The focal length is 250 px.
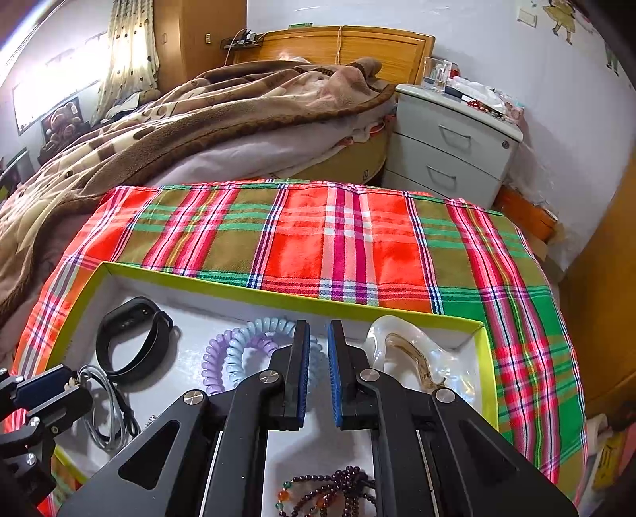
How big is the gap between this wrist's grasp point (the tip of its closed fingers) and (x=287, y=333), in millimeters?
19

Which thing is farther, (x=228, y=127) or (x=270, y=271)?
(x=228, y=127)

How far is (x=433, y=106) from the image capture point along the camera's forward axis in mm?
527

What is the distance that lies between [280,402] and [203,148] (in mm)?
449

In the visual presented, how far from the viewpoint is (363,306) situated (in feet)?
0.410

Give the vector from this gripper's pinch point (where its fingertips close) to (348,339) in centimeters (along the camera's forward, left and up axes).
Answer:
(1.3, -1.8, -0.7)

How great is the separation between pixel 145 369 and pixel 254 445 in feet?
0.371

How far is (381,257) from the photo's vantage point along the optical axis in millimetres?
191

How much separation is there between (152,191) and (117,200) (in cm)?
5.8

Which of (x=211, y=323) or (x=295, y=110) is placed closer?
(x=211, y=323)

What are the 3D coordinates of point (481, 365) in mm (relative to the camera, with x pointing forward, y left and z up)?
(108, -94, -56)

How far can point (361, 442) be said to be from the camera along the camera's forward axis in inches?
4.09

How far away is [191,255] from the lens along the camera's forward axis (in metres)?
0.184

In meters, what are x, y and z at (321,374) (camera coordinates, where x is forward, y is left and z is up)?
(0.128, -0.003, -0.059)

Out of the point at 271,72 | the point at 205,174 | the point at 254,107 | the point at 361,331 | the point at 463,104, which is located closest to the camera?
the point at 361,331

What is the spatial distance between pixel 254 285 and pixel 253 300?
36 mm

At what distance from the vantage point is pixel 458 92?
56.5 centimetres

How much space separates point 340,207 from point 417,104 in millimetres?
599

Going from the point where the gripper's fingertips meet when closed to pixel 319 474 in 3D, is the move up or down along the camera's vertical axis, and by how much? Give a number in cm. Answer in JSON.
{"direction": "down", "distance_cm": 6.9}

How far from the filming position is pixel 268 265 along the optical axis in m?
0.179

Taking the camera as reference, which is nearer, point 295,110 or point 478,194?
point 295,110

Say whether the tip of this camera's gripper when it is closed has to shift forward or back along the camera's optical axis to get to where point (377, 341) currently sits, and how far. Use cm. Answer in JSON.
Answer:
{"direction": "back", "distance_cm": 2.4}

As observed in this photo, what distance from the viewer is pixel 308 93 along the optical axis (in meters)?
0.717

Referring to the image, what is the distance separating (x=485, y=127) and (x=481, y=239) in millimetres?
524

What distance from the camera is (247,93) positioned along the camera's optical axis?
28.24 inches

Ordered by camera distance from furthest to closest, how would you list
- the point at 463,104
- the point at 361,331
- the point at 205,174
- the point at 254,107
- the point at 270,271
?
the point at 463,104, the point at 254,107, the point at 205,174, the point at 270,271, the point at 361,331

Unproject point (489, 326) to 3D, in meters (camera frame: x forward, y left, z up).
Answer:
(0.152, -0.134, -0.046)
